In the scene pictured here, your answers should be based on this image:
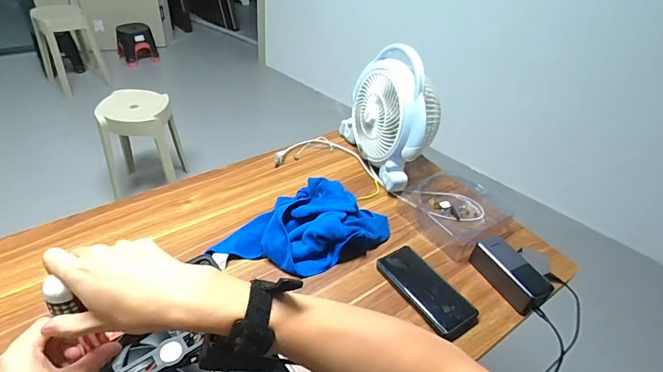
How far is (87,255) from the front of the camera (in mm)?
333

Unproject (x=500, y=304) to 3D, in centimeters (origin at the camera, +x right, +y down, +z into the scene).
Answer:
(27.9, 19.7, 65.0)

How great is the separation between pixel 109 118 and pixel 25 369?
4.365 feet

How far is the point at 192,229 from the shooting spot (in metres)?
0.708

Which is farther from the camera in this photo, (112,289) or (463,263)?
(463,263)

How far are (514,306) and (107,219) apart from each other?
729mm

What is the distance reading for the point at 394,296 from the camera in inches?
25.35

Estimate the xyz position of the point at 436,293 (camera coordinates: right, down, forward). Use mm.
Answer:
(170, 173, 632)

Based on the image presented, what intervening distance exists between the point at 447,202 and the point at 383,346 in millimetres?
549

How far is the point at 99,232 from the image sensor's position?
0.682 meters

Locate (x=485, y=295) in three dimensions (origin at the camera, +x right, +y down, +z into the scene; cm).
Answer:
(25.3, 18.1, 64.7)

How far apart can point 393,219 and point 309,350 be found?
1.571 feet

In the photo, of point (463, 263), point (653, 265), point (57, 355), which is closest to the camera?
point (57, 355)

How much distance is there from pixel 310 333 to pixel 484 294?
0.425 m

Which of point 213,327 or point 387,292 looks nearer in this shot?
point 213,327

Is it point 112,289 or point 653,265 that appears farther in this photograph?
point 653,265

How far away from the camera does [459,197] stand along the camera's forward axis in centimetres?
85.8

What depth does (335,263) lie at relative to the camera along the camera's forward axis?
2.218ft

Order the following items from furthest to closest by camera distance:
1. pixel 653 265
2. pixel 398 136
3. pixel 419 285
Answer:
pixel 653 265 > pixel 398 136 > pixel 419 285

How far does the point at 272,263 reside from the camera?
662mm

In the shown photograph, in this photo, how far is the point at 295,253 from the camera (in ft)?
2.177

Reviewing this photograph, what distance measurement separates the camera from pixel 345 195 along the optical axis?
731 millimetres

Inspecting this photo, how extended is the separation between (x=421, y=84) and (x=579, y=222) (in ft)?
5.085
